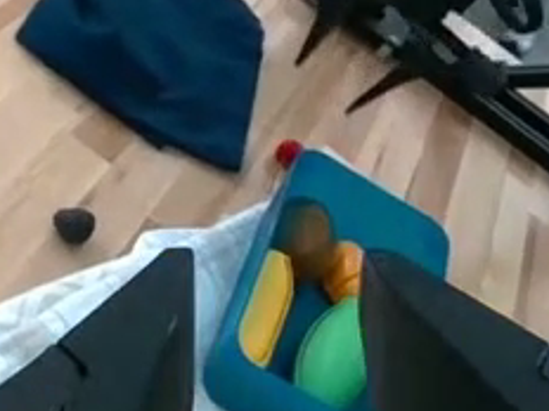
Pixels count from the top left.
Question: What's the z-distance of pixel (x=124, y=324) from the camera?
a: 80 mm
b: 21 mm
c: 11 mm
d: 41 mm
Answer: a

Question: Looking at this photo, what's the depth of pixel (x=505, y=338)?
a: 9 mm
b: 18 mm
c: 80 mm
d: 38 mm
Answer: c

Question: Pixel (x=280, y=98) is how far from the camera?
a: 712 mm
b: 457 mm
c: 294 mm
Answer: a

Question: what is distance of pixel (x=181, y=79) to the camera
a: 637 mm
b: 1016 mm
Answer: a

